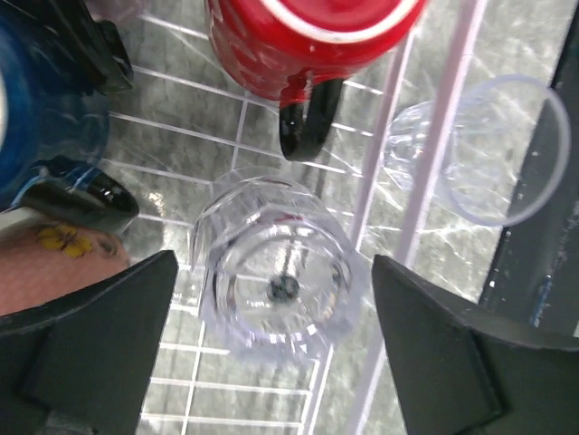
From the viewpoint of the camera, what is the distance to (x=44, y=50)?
12.4 centimetres

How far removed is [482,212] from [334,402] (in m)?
0.213

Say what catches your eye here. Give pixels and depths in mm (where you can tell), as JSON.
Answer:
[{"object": "terracotta mug", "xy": [54, 263], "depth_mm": 145}, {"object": "navy mug", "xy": [36, 100], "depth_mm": 114}, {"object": "upright clear glass", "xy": [277, 285]}, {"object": "red mug", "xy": [298, 36], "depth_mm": 119}]

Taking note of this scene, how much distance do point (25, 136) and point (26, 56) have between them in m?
0.025

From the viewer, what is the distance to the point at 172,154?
0.241 metres

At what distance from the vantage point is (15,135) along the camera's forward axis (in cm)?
10.9

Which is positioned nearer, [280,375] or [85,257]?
[85,257]

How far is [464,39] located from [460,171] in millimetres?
155

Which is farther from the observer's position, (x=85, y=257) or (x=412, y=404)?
(x=85, y=257)

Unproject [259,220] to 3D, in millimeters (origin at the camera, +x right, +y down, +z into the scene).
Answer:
(-11, 0, 131)

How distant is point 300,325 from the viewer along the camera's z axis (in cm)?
14.2

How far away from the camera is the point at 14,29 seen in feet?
0.366

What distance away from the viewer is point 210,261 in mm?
132

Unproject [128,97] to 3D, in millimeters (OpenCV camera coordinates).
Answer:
(-104, -79, 228)

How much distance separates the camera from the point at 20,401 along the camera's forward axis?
0.214 feet

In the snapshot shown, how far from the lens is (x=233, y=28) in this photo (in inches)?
5.27

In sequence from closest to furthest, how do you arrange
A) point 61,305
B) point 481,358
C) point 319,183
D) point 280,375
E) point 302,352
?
point 481,358 < point 61,305 < point 302,352 < point 319,183 < point 280,375

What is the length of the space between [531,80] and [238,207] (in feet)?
0.938
